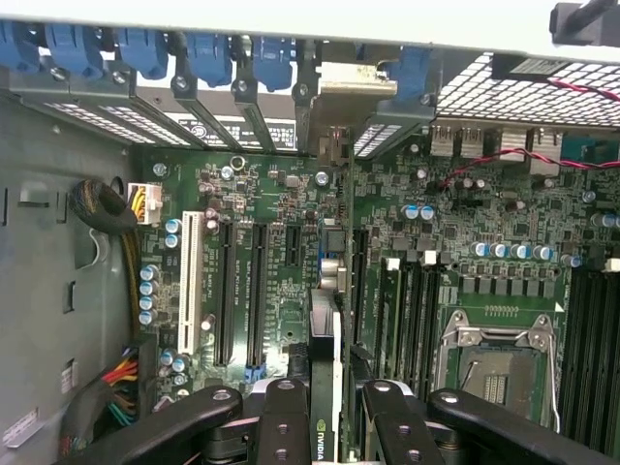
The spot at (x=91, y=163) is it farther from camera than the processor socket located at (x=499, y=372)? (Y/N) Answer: N
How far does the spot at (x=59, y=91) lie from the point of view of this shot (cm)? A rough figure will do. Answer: Estimated at 13 centimetres.
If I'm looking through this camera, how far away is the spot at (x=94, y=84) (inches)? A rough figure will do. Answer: It's 5 inches away.
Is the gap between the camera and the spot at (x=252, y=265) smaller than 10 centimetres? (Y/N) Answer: N
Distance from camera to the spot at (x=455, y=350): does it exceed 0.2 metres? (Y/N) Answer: Y
